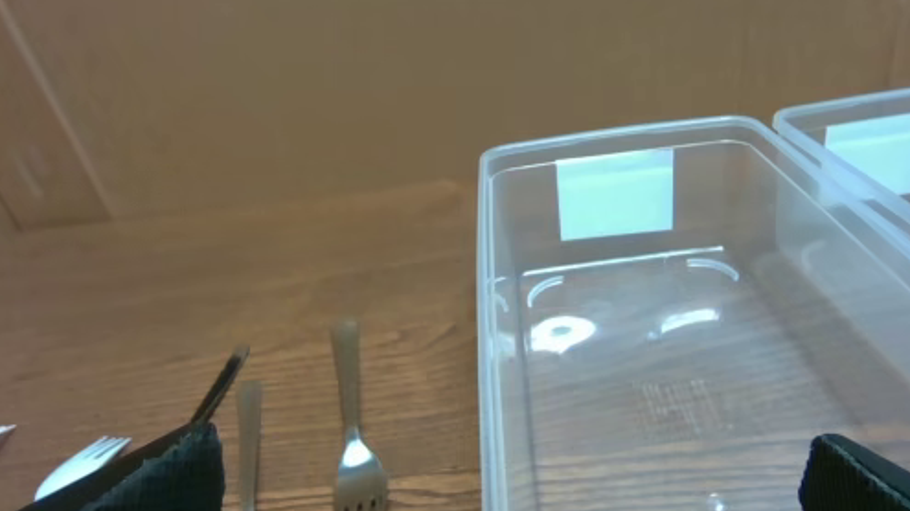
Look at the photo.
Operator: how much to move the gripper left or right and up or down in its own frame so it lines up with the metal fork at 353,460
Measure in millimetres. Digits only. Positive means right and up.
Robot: -83, -164
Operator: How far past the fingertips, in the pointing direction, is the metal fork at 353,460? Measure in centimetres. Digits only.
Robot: 15
